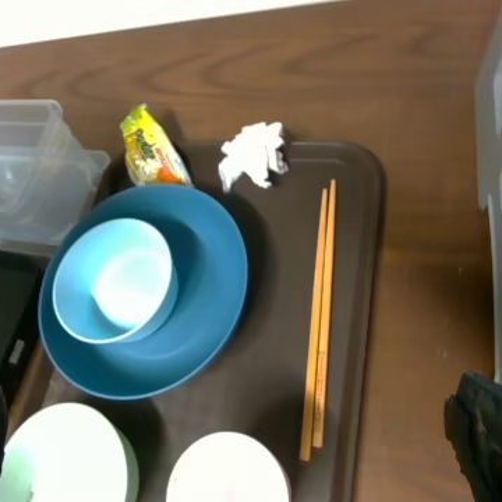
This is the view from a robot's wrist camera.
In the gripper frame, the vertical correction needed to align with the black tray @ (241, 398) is 7.9 in down.
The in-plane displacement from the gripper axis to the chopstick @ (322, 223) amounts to 3.7 in to the right and 3.3 in down.
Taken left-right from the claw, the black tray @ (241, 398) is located 0.6 in to the right.
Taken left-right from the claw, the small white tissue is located 1.2 in to the right.
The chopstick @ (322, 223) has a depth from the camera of 16.7 in.
